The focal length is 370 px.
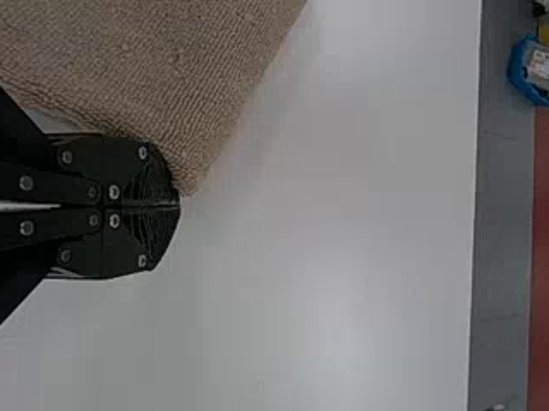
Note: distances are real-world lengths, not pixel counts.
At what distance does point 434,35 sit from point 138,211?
30.2 cm

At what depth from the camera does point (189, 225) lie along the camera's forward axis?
0.237 metres

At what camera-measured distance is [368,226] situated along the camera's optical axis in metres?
0.296

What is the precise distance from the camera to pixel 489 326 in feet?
5.351

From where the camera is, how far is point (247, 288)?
9.98 inches

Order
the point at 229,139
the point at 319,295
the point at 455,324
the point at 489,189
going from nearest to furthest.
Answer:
the point at 229,139, the point at 319,295, the point at 455,324, the point at 489,189

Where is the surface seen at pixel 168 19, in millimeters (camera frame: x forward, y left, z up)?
(221, 61, 109)

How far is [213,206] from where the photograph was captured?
0.243 metres

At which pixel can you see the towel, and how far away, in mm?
(156, 59), 218 mm

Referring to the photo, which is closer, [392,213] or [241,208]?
[241,208]

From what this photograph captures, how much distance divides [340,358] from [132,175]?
0.681 ft

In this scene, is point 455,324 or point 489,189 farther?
point 489,189

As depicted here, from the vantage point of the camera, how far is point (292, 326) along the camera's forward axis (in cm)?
26.8

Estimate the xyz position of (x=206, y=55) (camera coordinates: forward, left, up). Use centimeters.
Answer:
(22.2, 4.0, 8.9)

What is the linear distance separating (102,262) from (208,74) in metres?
0.123

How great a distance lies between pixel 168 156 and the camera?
0.690ft

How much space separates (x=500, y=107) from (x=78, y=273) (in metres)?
1.959

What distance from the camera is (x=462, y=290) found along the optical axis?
0.342 meters
